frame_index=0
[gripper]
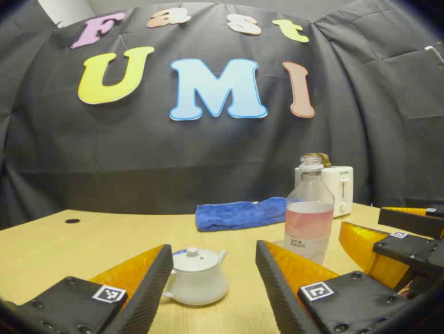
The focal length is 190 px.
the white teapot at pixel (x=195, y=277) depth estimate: 16.6 centimeters
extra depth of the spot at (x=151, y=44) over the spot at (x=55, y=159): 8.8 centimeters
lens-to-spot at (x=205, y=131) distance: 67.0 centimeters
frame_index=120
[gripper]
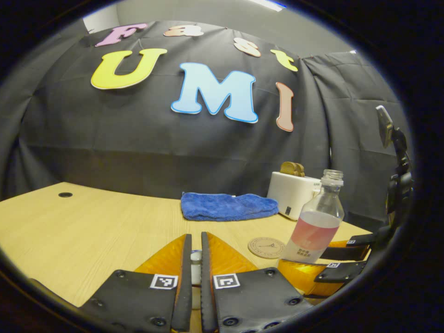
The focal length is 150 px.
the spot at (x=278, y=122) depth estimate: 68.0 centimeters
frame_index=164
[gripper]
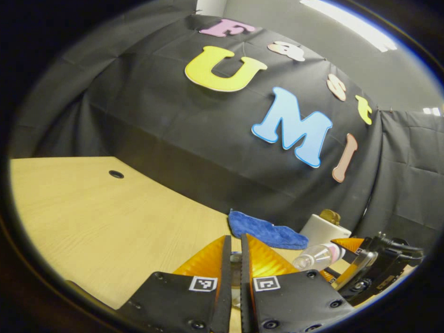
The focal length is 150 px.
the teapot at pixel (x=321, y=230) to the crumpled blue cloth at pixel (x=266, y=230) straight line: 24.4 centimeters
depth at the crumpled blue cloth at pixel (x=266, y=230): 51.2 centimeters
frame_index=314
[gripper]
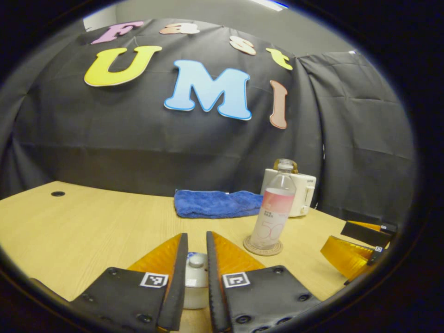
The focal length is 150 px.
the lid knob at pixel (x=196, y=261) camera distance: 8.5 centimeters
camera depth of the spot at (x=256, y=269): 6.8 centimeters
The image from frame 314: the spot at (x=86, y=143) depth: 40.5 centimeters
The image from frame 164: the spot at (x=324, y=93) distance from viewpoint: 64.3 centimeters
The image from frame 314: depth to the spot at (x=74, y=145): 38.1 centimeters
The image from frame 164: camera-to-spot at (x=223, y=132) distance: 60.9 centimeters
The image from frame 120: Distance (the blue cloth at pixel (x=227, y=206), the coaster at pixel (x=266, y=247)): 22.4 centimeters
